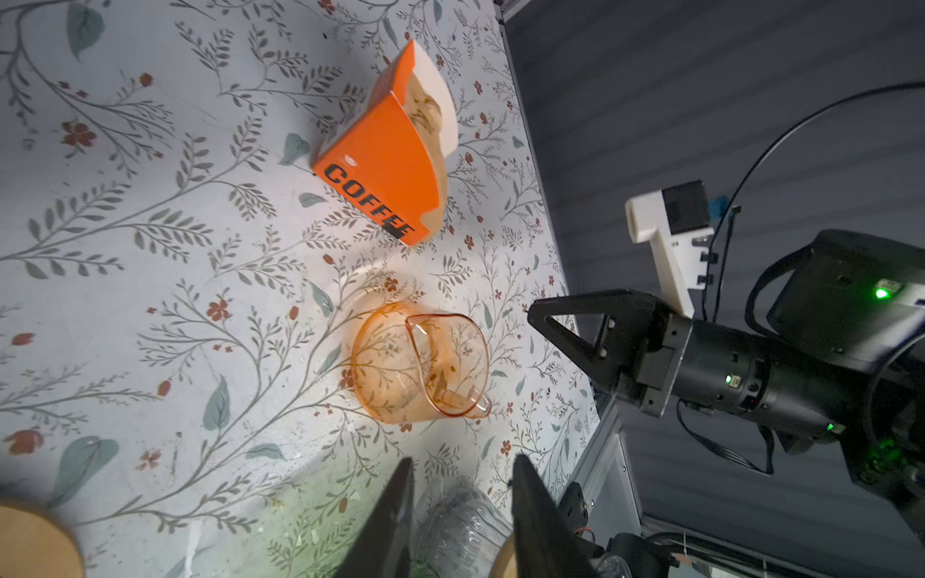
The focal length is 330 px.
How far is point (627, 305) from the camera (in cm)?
23.0
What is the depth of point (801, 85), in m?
0.385
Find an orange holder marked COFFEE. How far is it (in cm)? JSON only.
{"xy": [386, 165], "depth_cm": 24.5}
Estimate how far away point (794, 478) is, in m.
0.515
